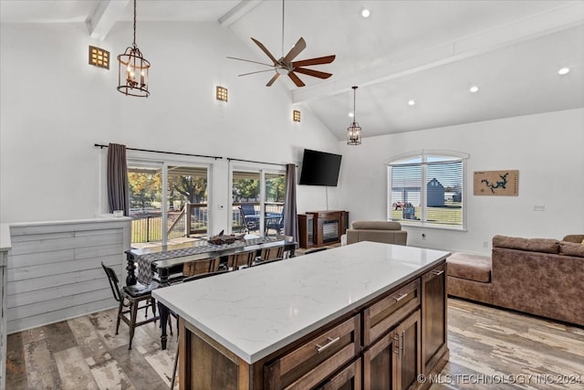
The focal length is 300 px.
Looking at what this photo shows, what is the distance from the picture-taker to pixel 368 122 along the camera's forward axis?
781 centimetres

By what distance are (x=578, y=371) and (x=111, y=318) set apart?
4.68 metres

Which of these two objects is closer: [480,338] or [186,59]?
[480,338]

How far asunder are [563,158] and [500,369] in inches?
203

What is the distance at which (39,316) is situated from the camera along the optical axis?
338cm

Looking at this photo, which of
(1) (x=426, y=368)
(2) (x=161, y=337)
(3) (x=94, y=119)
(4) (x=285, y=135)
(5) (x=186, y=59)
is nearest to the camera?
(1) (x=426, y=368)

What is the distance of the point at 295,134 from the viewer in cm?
762

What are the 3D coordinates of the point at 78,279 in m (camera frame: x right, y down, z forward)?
(-2.63, 1.03, 3.65)

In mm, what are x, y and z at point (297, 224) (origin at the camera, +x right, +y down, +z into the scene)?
(149, 735, 7477)

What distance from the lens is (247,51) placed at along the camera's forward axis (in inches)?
257

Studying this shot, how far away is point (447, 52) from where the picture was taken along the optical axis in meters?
4.96

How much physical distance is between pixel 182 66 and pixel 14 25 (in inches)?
87.3

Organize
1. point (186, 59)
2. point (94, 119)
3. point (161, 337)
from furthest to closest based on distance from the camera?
point (186, 59) > point (94, 119) > point (161, 337)

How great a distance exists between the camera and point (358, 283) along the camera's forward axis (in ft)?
5.52

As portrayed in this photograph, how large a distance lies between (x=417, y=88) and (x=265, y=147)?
3484 mm

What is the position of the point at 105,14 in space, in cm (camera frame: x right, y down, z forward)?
(-235, -227, 373)

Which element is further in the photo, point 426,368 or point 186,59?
point 186,59

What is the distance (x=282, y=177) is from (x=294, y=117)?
5.20 feet

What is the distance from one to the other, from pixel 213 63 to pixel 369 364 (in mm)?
5814

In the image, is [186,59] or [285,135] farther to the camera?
[285,135]

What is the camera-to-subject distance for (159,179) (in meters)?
5.22

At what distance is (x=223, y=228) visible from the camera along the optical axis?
605cm

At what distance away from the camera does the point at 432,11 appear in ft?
14.7
